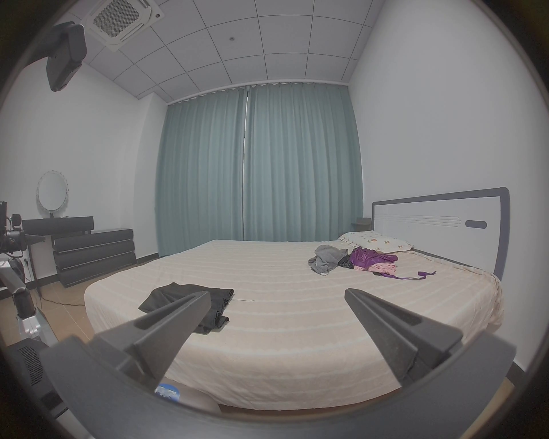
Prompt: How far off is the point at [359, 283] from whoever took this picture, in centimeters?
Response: 59.5 centimeters.

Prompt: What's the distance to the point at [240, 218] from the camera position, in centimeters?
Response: 201.0 centimeters.

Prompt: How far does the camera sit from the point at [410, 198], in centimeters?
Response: 98.1 centimeters.

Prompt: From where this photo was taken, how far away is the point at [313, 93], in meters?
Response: 1.867 meters.

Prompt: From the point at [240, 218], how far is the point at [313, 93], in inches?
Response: 89.1 inches.

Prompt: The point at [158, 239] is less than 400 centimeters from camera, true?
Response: Yes.

